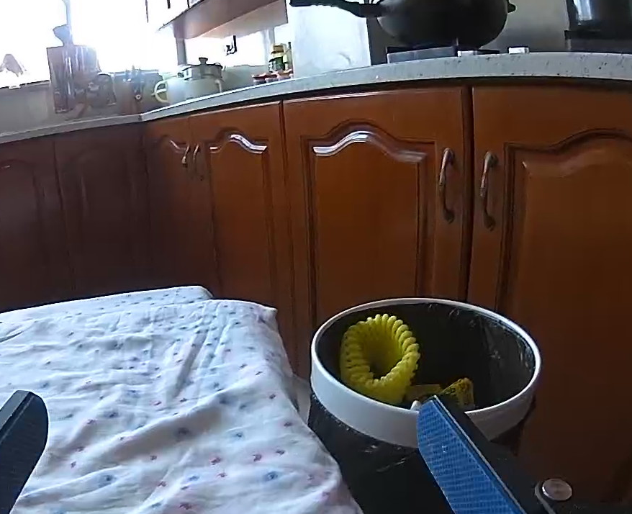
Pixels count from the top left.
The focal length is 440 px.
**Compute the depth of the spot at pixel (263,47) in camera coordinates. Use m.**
About 1.760 m.

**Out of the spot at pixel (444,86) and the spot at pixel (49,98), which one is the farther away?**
It would be the spot at pixel (49,98).

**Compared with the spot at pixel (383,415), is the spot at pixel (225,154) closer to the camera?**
no

